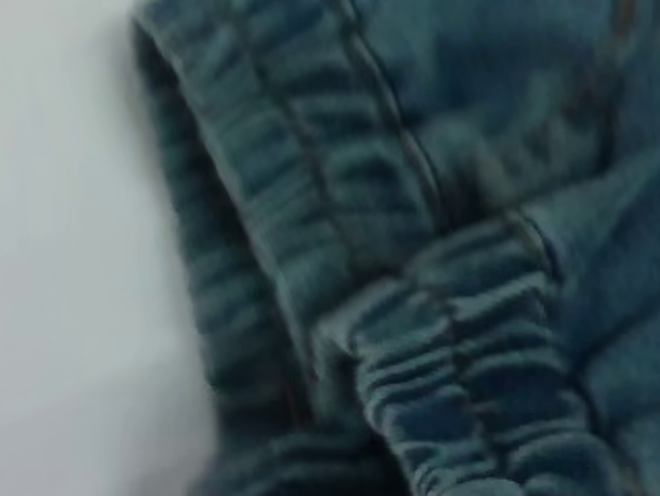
The ruched waist at x=295, y=150 has a depth from the camera of 28 centimetres.
The spot at x=1, y=94 has a depth from the camera of 30 centimetres.
The spot at x=181, y=306 has a depth from the camera of 28 centimetres.
The spot at x=582, y=108 has a depth from the camera of 29 centimetres.
The spot at x=241, y=264 has a depth from the camera of 28 centimetres.
